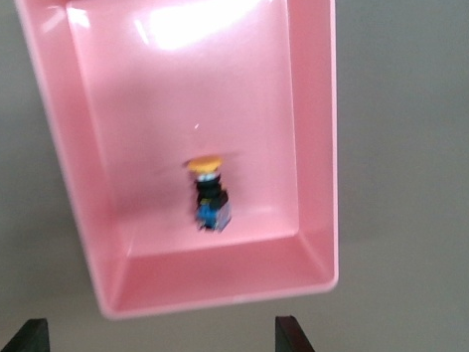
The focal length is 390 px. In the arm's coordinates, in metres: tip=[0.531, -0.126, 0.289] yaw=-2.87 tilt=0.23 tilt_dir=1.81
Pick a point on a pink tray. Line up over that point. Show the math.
Pink tray: at (180, 53)
Going straight down, the gripper lands at: (177, 148)
Offset right in the picture ≈ 0.005 m
Offset up in the picture ≈ 0.103 m
Picture right, in the arm's axes = (cos(yaw), sin(yaw)) = (cos(-2.87), sin(-2.87)) = (-0.963, -0.268)
Picture up, in the arm's axes = (-sin(yaw), cos(yaw)) = (0.268, -0.963)
Move = offset right × picture right + offset up × picture up = 0.005 × (-0.963, -0.268) + 0.103 × (0.268, -0.963) = (0.023, -0.101) m
New position = tip + move = (0.531, -0.126) + (0.023, -0.101) = (0.554, -0.227) m
Distance to move = √(0.023² + (-0.101)²) = 0.104 m
Lined up to begin with (within 0.02 m)? 0.104 ≥ 0.02, so no
